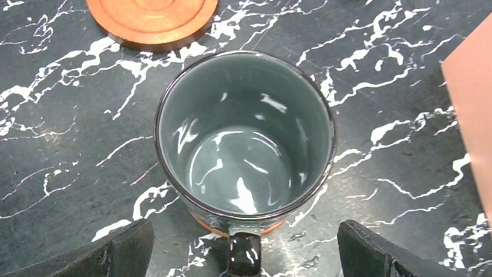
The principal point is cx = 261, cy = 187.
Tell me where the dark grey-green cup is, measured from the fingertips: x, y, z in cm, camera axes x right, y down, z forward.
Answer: (-0.3, -6.2, 9.0)
